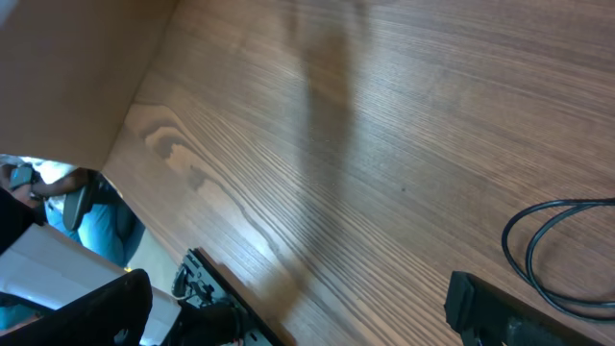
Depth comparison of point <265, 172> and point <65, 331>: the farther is point <265, 172>.
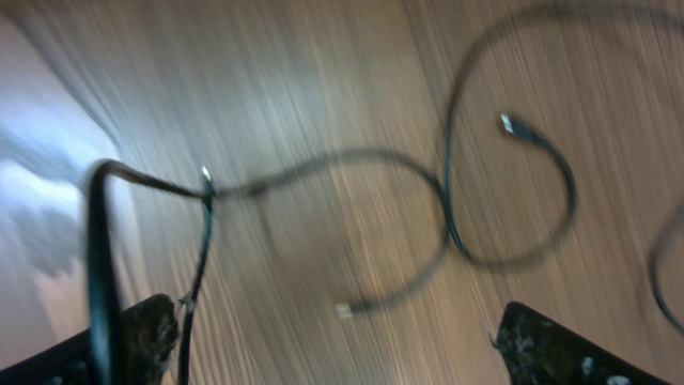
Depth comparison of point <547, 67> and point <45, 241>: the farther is point <547, 67>.
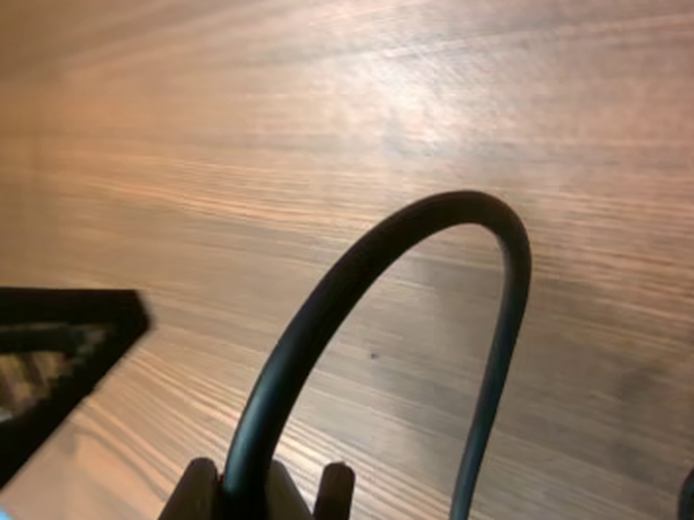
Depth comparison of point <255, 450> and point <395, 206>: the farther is point <395, 206>.
